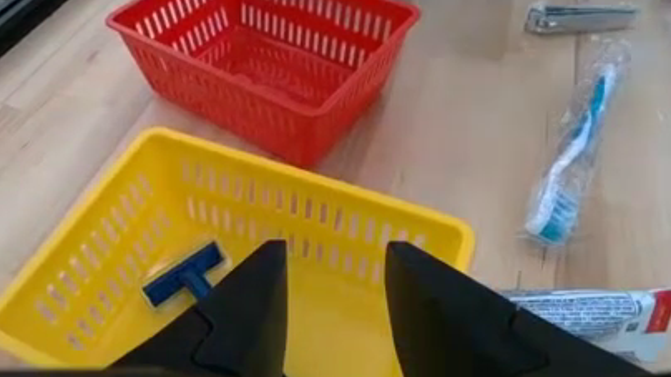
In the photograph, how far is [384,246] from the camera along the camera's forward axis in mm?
236

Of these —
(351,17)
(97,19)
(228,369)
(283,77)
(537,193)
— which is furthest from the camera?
(97,19)

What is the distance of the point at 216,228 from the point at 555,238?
6.64 inches

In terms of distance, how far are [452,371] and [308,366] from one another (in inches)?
6.60

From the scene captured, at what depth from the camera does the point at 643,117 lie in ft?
1.136

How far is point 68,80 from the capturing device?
0.353m

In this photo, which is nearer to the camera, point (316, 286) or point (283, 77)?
point (316, 286)

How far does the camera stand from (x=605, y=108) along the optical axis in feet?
1.131

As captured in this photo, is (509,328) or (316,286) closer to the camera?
(509,328)

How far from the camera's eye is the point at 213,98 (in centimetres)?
29.5

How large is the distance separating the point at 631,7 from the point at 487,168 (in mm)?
210

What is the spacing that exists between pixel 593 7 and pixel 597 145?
0.453 feet

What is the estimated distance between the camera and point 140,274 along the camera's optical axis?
0.251 metres

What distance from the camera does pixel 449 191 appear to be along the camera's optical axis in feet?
0.989

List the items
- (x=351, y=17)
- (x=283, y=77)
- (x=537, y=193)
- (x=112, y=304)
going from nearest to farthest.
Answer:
(x=112, y=304) < (x=537, y=193) < (x=351, y=17) < (x=283, y=77)

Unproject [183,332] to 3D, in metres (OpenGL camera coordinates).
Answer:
(-0.020, -0.018, -0.068)

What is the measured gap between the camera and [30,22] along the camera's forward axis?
0.388 m

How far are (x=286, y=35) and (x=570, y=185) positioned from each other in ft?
0.658

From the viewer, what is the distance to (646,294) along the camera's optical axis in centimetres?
23.2

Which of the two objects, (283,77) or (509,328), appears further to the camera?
(283,77)

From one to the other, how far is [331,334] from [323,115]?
10.3 cm

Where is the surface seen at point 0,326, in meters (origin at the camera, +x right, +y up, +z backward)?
(-0.119, -0.049, -0.182)

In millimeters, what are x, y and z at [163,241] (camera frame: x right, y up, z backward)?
(-86, -26, -262)
